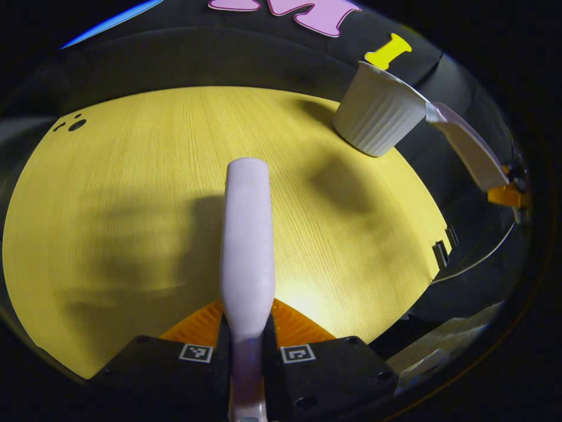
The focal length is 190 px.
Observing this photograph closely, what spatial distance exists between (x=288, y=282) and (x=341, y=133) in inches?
15.39

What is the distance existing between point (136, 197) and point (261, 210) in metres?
0.171

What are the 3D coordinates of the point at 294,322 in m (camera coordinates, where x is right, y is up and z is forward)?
(0.012, -0.077, 0.097)

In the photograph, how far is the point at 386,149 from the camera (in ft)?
1.261

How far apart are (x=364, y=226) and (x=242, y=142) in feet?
0.819

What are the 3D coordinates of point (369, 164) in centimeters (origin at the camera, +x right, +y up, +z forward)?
(20.7, 11.8, 38.9)

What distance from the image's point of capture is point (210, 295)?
0.164 metres

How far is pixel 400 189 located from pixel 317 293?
358mm

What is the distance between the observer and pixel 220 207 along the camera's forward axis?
21.5 centimetres

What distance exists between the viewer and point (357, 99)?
0.321 m

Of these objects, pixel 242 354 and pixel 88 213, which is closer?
pixel 242 354

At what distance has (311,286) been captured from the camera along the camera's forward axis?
207 mm

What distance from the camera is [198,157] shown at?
238 mm

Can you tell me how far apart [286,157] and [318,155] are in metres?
0.073

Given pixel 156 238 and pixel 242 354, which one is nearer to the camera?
pixel 242 354

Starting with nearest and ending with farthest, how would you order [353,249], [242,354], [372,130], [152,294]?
1. [242,354]
2. [152,294]
3. [353,249]
4. [372,130]

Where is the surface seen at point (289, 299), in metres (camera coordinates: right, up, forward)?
(0.014, -0.113, 0.192)

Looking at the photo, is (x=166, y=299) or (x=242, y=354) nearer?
(x=242, y=354)

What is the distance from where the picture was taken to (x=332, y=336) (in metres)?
0.079

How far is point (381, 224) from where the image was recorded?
0.993 ft

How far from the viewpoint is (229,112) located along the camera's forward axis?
0.318 m

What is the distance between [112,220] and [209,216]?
0.412ft

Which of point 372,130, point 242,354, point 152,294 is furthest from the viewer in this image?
point 372,130
